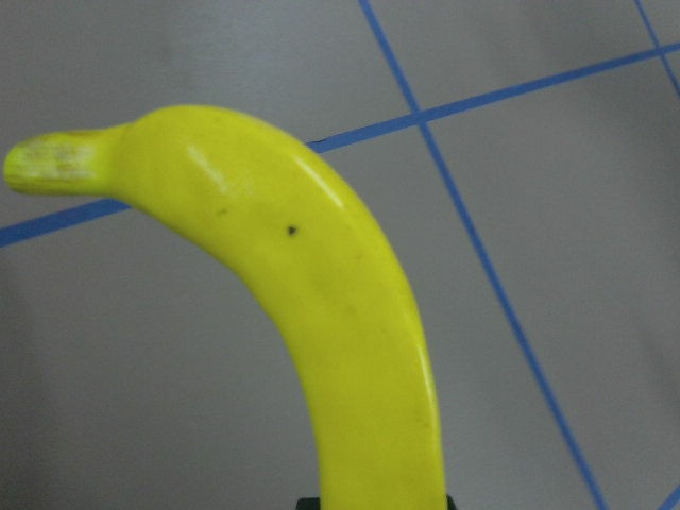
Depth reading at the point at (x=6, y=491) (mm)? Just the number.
245
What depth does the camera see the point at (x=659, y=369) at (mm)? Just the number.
468
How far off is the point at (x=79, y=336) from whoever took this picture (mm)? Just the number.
272
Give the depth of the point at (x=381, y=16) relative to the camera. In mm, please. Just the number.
412
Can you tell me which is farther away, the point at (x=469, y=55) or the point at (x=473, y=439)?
point at (x=469, y=55)
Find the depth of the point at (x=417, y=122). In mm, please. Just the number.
405
